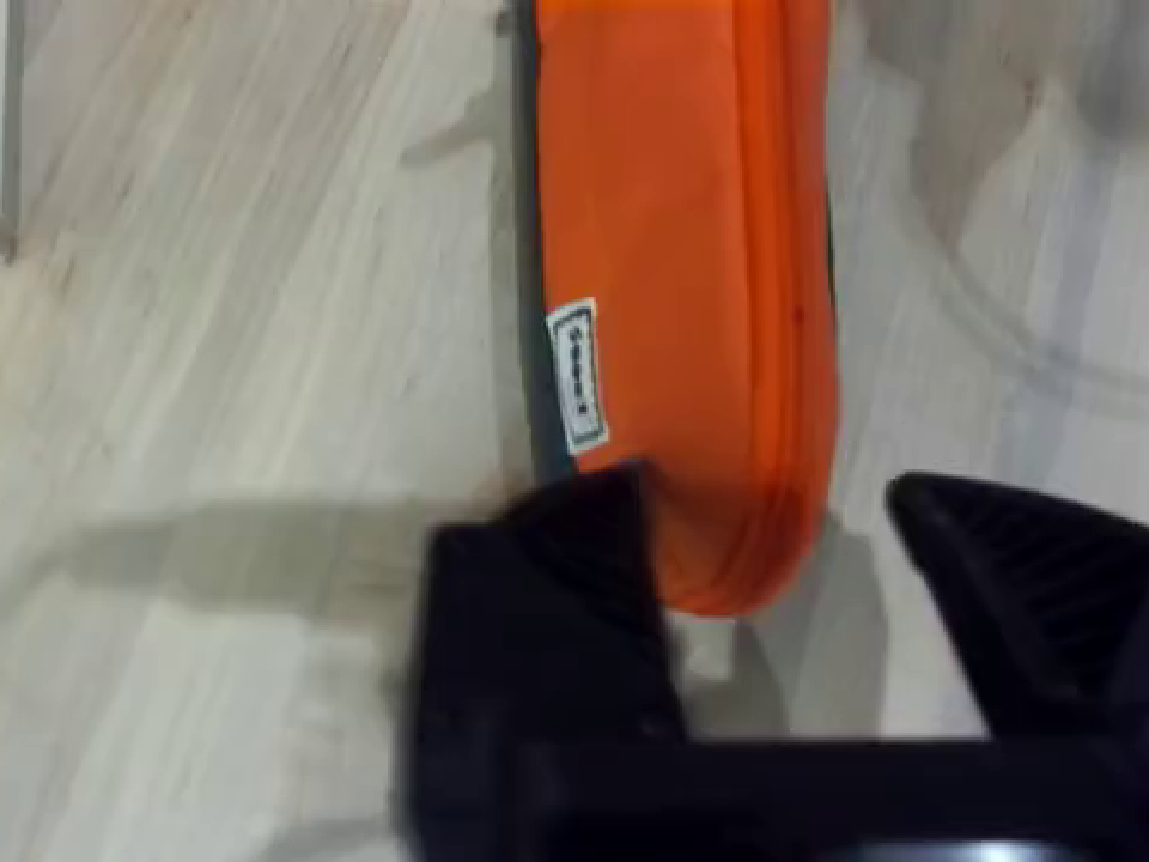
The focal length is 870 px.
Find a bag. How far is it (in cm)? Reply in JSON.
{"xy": [671, 85], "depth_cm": 21.0}
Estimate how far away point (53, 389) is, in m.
0.24
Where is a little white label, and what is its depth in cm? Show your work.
Location: (570, 322)
Edges: (571, 306), (585, 451)
Size in the image = √((585 - 571)² + (451 - 306)²) = 146 px
True size ≈ 3.9 cm
Depth = focal length · true size / size in the image = 870 · 3.9 / 146 = 23.2 cm
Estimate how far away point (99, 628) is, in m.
0.23
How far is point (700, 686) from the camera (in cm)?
25.8
